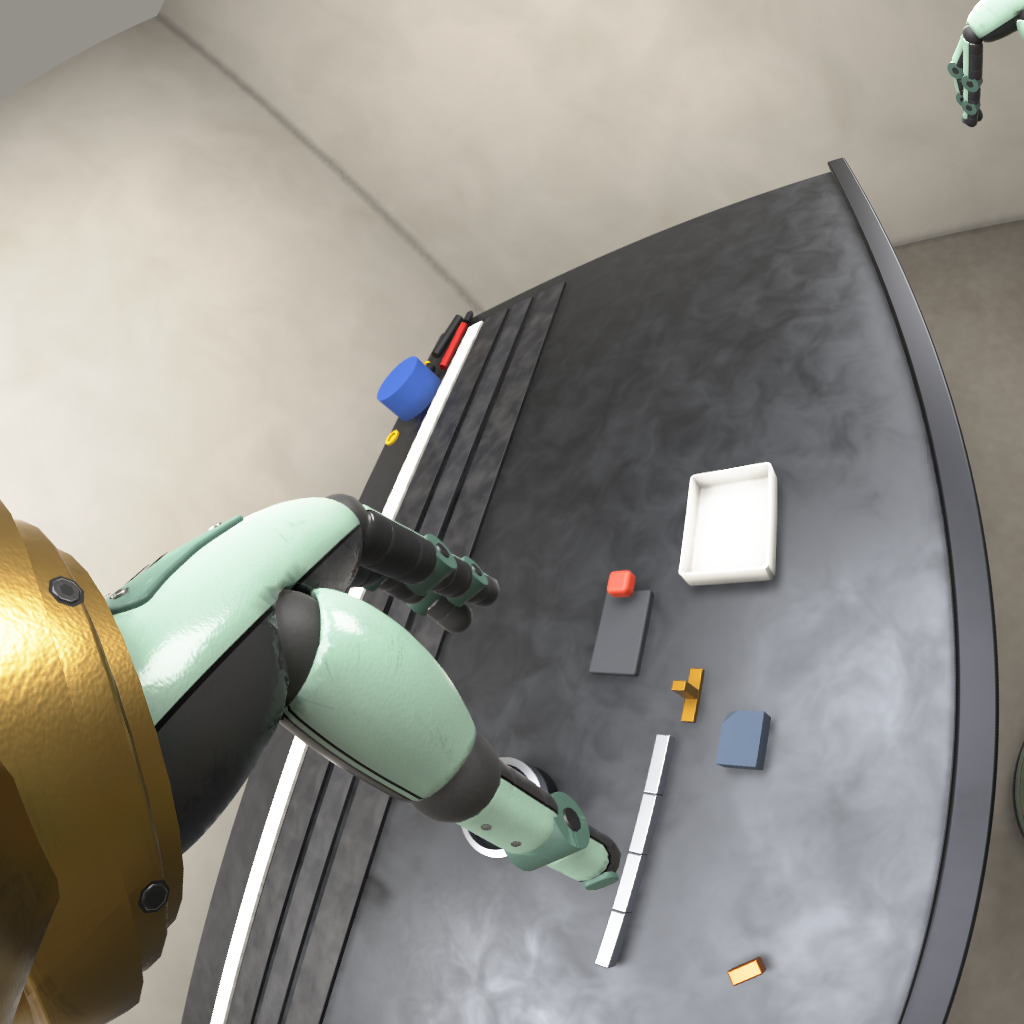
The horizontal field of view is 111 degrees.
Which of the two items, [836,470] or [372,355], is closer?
[836,470]

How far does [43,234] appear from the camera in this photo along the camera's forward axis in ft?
3.518

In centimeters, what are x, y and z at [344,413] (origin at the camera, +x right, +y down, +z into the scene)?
(-64.7, -38.1, 195.7)

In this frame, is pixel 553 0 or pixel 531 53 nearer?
pixel 553 0

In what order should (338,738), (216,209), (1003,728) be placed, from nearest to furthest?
1. (338,738)
2. (1003,728)
3. (216,209)

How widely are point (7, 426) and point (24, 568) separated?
1747mm

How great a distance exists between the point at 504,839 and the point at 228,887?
111.7 cm

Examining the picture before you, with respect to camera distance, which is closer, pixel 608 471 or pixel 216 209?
pixel 608 471

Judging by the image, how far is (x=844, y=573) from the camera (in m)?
0.442

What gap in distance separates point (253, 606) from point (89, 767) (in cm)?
3.9

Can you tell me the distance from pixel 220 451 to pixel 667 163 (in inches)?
75.71

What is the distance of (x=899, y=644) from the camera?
371 millimetres

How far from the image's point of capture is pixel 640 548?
628 millimetres

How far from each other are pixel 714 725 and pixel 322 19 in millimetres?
2480

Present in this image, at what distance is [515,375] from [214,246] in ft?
4.613

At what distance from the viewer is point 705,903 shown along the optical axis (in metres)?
0.354

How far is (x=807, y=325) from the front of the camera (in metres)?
0.627

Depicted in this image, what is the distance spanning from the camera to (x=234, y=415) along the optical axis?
1615 millimetres

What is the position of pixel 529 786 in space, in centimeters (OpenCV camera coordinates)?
(0.3, 5.3, 9.4)

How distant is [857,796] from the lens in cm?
32.8

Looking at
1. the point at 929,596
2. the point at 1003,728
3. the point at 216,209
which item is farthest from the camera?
the point at 216,209

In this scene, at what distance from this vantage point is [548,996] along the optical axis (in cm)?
37.1

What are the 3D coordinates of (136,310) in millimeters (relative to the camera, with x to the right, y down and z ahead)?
(-1235, -663, 1352)
